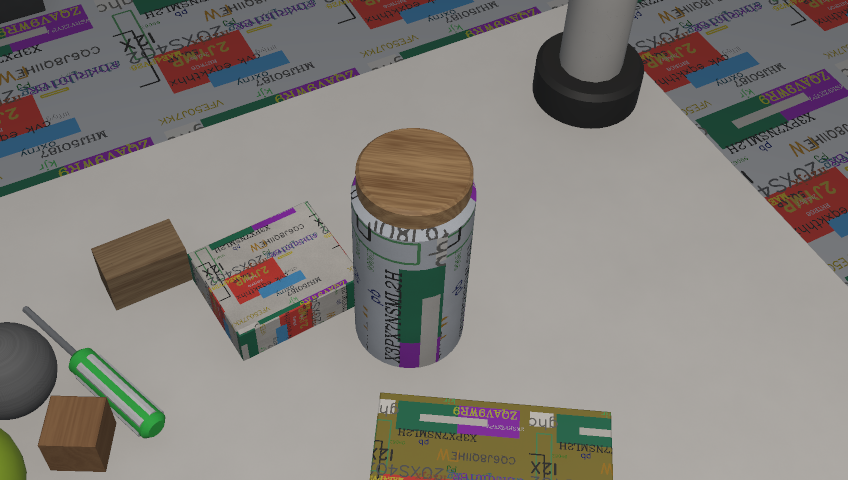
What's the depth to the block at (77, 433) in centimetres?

Roughly 61.1 centimeters

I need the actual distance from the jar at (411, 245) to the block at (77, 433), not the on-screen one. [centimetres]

Roughly 21.7 centimeters

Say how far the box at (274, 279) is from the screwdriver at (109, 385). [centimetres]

Roughly 11.7 centimeters

